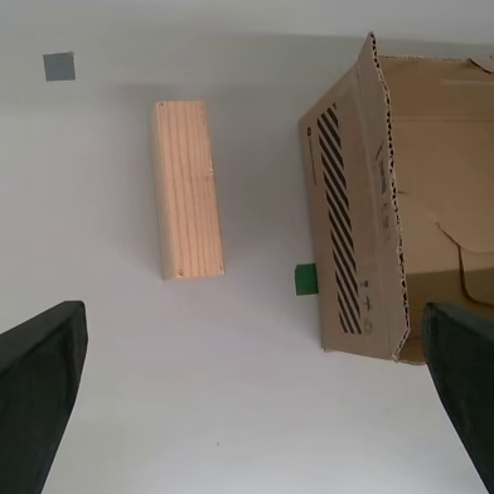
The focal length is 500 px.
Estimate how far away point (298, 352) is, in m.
0.406
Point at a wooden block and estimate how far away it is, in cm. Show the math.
Location: (180, 141)
Opposite edges: (178, 102), (194, 276)
Size in pixels = √((194 − 178)² + (276 − 102)²) = 175 px
Actual size ≈ 12.4 cm
Depth = focal length × actual size / size in pixels = 500 × 12.4 / 175 = 35.4 cm
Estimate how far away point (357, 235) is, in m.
0.340
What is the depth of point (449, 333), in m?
0.094
